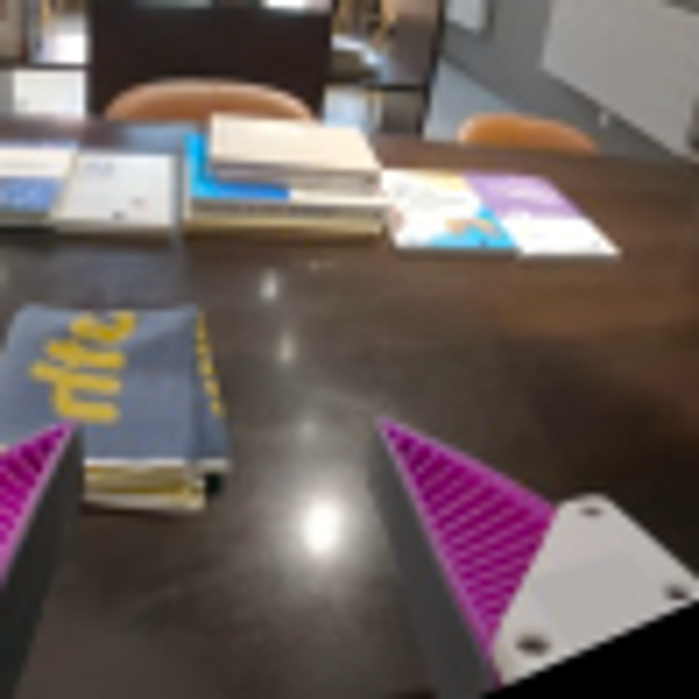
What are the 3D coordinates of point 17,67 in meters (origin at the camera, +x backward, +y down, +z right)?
(-1.538, -0.831, -1.001)

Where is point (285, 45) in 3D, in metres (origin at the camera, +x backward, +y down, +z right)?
(-1.681, -0.898, -0.170)

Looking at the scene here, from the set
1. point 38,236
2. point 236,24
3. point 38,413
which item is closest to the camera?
point 38,413

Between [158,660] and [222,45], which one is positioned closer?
[158,660]

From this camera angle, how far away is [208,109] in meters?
1.083

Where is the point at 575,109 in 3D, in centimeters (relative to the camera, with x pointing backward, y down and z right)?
(-358.1, -141.9, 151.4)

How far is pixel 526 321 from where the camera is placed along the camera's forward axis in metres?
0.719

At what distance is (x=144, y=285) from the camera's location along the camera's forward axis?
0.636m

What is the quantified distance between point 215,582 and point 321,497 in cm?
11.3

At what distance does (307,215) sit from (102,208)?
259 mm

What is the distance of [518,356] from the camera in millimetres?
666

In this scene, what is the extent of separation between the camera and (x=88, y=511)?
1.370 ft

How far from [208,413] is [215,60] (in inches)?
59.25

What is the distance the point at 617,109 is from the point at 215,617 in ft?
11.300

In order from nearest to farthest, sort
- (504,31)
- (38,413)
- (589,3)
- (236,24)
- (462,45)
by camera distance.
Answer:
(38,413)
(236,24)
(589,3)
(504,31)
(462,45)

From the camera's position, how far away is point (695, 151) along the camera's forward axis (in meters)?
2.617

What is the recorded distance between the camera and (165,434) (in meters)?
0.443

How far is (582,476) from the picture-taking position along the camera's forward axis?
541mm

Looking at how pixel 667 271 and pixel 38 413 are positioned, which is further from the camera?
pixel 667 271

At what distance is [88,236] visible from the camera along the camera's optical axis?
2.245ft

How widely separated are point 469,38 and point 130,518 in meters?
5.201

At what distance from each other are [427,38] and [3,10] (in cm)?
137.9

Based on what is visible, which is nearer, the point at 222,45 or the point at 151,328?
the point at 151,328
